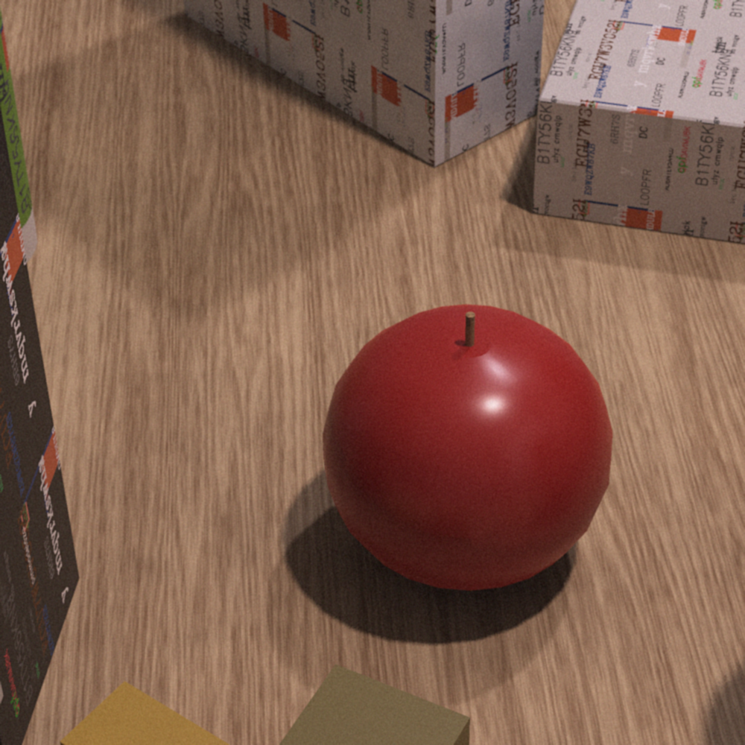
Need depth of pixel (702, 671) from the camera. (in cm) 52.2 cm
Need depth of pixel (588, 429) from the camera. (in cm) 51.3 cm
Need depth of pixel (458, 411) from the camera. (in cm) 50.0 cm
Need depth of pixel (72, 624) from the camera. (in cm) 53.9 cm
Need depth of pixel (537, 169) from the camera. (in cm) 67.5 cm
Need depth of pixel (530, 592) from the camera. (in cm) 54.6 cm
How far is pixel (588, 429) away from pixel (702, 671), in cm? 7.5 cm
